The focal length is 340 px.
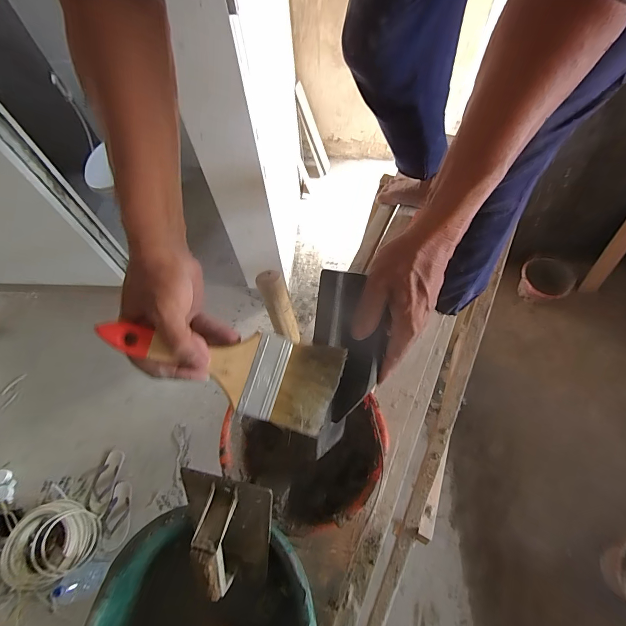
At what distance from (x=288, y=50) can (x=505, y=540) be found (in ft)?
8.517

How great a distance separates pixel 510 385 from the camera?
1.663 metres

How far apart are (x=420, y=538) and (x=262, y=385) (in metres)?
0.842

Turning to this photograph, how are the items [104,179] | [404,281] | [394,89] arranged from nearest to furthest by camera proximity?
1. [404,281]
2. [394,89]
3. [104,179]

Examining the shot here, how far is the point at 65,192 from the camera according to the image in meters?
1.441

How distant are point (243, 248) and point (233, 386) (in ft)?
3.517

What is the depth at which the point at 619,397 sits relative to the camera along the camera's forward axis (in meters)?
1.597

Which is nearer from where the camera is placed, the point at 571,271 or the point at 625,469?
the point at 625,469

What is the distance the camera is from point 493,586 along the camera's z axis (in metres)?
1.260

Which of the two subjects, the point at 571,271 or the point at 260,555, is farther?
the point at 571,271

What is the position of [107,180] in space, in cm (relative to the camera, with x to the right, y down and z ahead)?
(-125.0, -80.8, 205.2)

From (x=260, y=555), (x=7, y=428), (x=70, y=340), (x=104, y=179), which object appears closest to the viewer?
(x=260, y=555)

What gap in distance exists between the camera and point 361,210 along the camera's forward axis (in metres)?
2.456

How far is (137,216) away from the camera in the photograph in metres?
0.280

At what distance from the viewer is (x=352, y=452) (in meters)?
0.503

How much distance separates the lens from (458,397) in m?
0.916

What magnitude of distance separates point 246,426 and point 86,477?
1251 mm

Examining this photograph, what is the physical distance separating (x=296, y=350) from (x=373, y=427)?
0.847 ft

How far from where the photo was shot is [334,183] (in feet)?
8.033

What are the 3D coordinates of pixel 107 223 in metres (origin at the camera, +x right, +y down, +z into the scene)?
(-1.279, -0.555, 2.099)

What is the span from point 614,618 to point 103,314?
2466 millimetres

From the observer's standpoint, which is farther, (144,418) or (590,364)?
(590,364)

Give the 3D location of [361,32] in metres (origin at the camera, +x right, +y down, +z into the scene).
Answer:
(0.075, -0.434, 0.520)
